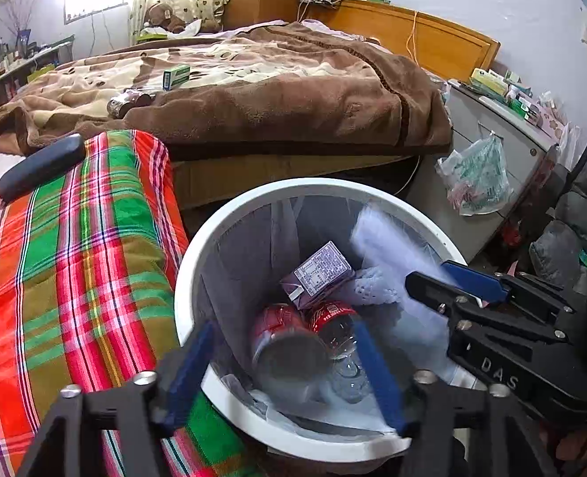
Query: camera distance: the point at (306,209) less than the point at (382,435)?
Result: no
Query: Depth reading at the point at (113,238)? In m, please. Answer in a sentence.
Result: The depth of the point at (113,238) is 0.188 metres.
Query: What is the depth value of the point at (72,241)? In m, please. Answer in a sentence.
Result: Seen from the camera, the point at (72,241) lies at a depth of 0.180 metres.
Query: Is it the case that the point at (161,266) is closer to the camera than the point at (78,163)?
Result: yes
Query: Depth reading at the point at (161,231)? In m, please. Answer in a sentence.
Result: From the viewpoint of this photo, the point at (161,231) is 0.277 metres away.
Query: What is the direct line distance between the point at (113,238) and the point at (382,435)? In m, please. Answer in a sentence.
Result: The actual distance between the point at (113,238) and the point at (382,435) is close to 0.239 metres.
